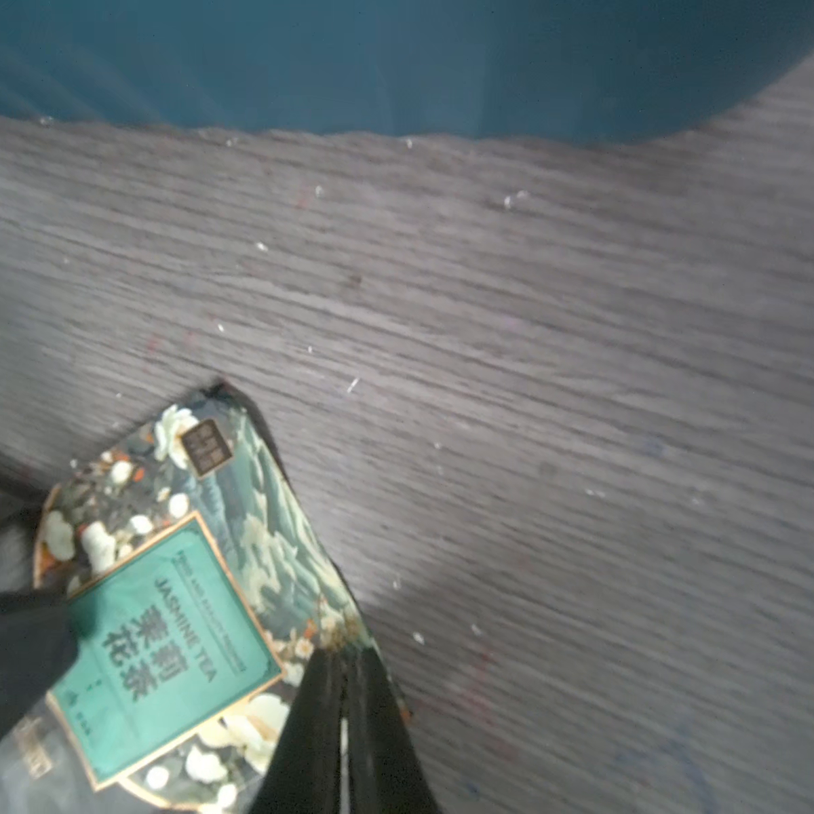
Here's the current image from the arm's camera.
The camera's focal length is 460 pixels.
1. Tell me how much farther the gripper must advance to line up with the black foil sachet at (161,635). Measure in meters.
0.006 meters
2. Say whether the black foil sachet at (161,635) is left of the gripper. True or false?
true
